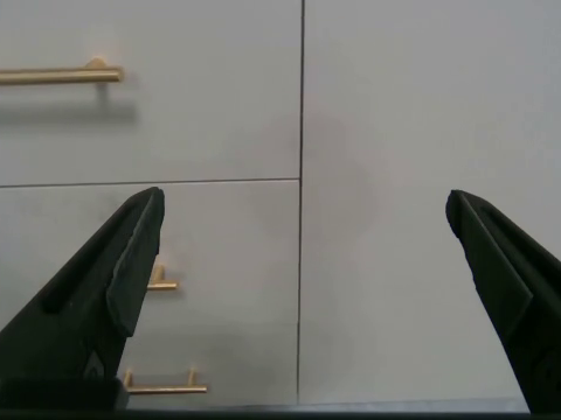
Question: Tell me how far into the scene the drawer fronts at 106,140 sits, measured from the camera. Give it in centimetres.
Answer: 32.1 cm

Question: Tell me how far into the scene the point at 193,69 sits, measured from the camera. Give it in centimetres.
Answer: 28.5 cm

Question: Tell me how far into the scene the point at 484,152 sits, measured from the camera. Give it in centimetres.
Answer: 34.3 cm

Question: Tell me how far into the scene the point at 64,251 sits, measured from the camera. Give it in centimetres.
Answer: 40.3 cm

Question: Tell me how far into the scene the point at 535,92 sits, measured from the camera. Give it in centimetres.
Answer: 30.7 cm

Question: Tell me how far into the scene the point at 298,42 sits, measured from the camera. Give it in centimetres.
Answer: 27.5 cm

